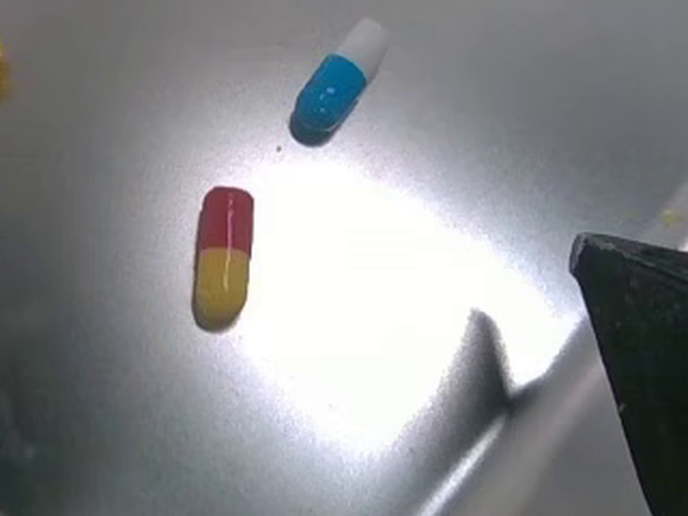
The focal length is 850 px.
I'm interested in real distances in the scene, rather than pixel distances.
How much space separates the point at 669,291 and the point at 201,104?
2.96 inches

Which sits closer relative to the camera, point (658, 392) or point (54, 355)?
point (658, 392)

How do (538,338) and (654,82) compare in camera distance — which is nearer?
(538,338)

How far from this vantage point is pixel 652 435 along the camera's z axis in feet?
0.299

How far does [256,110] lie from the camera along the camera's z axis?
133mm

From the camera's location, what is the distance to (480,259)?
5.11 inches

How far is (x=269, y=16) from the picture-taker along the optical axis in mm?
140

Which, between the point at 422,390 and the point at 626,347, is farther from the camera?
the point at 422,390

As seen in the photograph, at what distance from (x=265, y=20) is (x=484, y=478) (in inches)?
3.10

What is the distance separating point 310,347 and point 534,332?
0.105ft

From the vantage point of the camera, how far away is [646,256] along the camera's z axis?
0.095 m

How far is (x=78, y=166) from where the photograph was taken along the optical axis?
0.126m

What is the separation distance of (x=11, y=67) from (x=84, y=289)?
0.132 ft

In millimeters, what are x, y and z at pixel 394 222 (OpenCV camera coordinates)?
(8, -6, 130)

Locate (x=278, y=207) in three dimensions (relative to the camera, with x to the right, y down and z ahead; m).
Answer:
(-0.010, -0.008, 0.127)

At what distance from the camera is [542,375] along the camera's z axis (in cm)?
12.4

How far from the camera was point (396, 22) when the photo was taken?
0.142m

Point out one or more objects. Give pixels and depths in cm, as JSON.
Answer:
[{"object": "red-yellow capsule", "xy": [224, 254], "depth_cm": 11.8}, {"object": "blue-white capsule", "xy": [340, 80], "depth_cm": 12.8}]
